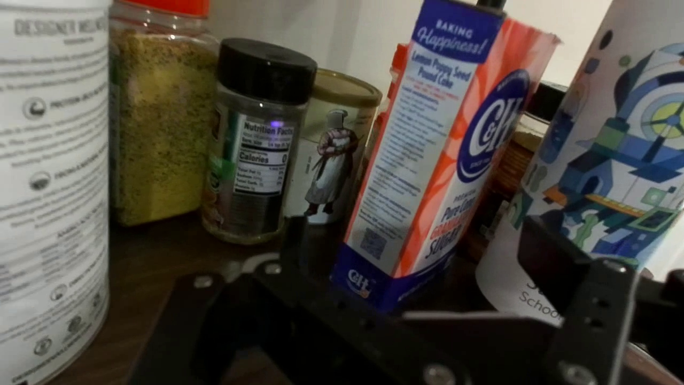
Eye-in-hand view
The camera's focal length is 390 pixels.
On a mirror-reversed display of this view, which side of the large white canister at (53, 35) would the spice jar at (267, 72) show up on, left or right?
left
If this photo were rotated 180 degrees, would the large white canister at (53, 35) end up left of centre?
no
If a lamp at the camera lit two equally pale objects, which would get less light, the large white canister at (53, 35) or the spice jar at (267, 72)?
the spice jar
